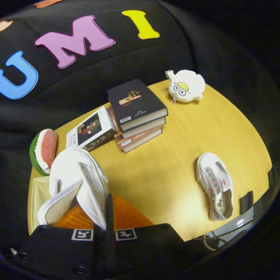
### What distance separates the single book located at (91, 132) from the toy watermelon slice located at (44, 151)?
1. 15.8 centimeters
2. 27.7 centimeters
2

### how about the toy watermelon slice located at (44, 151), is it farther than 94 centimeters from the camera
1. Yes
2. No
2

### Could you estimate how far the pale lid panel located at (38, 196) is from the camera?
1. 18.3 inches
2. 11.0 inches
2

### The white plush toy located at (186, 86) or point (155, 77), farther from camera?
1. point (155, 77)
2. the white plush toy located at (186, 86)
1

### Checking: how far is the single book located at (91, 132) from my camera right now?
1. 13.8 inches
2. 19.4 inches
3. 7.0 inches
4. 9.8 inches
2

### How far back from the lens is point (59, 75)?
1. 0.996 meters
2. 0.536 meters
2

